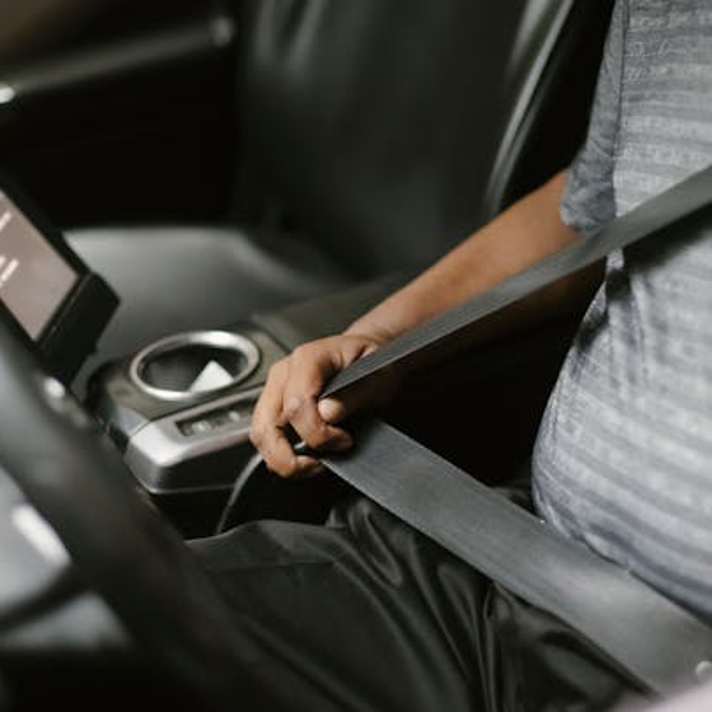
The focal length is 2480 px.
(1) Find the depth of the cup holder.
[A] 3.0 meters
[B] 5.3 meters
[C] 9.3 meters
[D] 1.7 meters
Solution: D
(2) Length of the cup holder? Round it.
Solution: 0.1 meters
